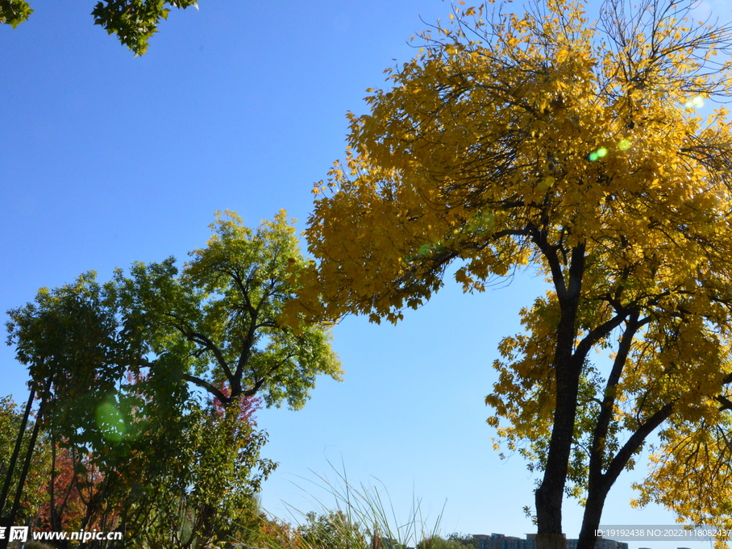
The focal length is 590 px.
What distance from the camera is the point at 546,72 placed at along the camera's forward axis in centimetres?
722

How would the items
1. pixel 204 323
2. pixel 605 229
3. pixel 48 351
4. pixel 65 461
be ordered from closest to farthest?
pixel 605 229 → pixel 48 351 → pixel 65 461 → pixel 204 323

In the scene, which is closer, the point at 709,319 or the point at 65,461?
the point at 709,319

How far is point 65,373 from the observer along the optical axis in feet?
30.6

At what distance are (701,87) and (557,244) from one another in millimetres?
2929

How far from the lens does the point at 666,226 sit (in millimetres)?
7757

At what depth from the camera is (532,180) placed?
278 inches

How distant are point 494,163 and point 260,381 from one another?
17169 millimetres

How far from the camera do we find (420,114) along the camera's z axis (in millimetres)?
7455

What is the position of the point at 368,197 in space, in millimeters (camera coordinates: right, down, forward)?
(40, -1123, 8711)

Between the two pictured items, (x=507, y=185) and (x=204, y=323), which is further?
(x=204, y=323)

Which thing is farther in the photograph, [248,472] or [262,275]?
[262,275]

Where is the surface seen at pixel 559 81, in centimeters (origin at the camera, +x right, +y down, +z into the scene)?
(221, -221, 680)

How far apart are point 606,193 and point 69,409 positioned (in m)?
7.92

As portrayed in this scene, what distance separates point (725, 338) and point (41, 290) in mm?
25319

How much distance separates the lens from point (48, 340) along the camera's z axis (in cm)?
928

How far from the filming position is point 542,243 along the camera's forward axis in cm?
907

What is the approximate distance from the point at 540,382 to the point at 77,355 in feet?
26.0

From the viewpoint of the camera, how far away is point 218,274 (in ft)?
73.3

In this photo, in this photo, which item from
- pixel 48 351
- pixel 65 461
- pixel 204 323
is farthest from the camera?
pixel 204 323

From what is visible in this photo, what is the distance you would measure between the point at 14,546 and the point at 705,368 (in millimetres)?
13118

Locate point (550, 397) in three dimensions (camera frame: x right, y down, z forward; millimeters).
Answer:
(3310, 2217, 10689)

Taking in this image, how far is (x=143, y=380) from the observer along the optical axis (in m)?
9.31
